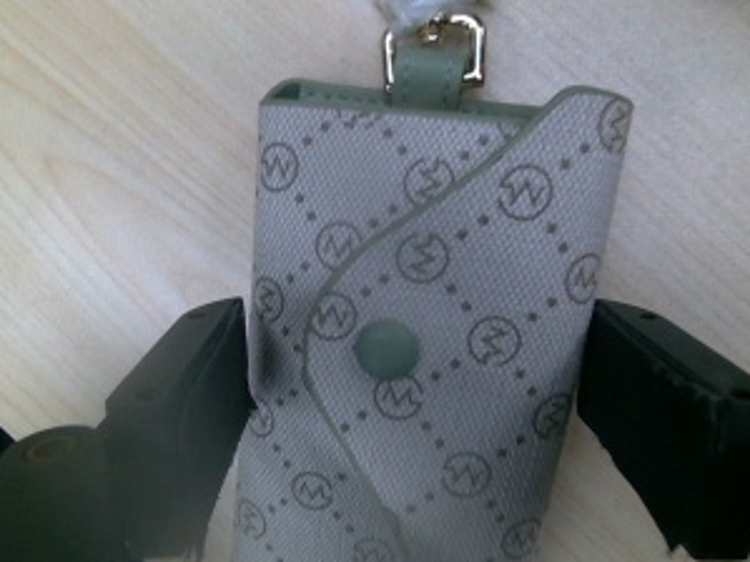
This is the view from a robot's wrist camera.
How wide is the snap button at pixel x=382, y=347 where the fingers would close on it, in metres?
0.010 metres

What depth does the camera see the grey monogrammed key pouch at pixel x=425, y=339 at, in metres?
0.090 metres

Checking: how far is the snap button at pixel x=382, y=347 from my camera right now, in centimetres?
9.0 centimetres

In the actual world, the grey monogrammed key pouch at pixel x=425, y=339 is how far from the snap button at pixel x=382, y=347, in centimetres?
0.7 centimetres

